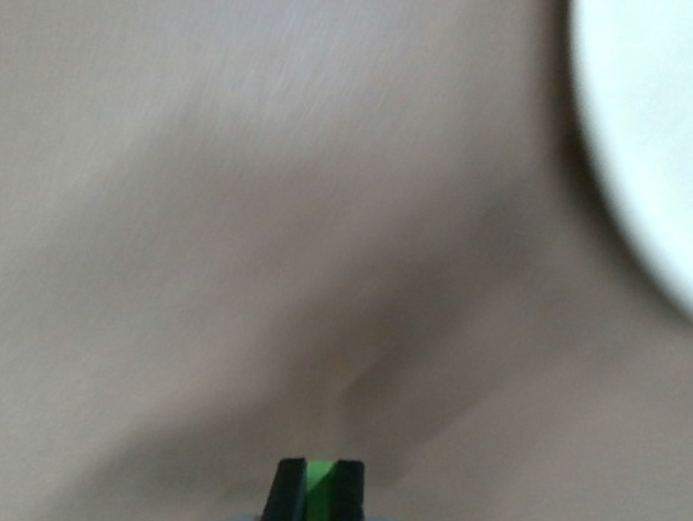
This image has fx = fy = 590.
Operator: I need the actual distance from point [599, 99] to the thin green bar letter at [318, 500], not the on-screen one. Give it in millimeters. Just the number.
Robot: 127
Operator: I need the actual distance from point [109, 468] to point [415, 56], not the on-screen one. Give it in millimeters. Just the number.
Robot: 148
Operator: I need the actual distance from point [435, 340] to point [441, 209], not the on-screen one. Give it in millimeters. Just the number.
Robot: 39
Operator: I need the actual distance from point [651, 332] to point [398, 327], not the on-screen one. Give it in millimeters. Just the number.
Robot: 80
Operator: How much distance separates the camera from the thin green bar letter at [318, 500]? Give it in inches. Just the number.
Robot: 5.9
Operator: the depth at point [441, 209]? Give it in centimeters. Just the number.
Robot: 16.9
